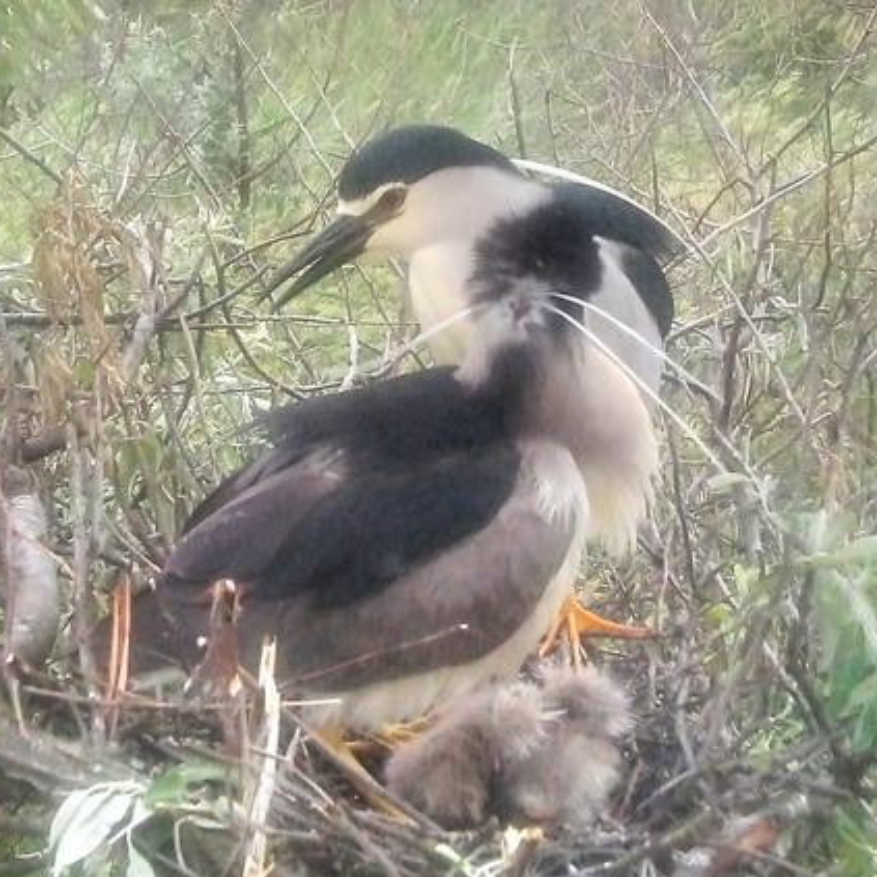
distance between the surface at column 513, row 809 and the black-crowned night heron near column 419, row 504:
0.2 meters
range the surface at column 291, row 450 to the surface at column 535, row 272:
0.2 meters
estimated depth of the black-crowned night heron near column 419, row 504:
1.5 meters
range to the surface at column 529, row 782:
1.4 meters
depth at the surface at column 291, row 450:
1.6 meters
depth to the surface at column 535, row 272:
1.6 meters
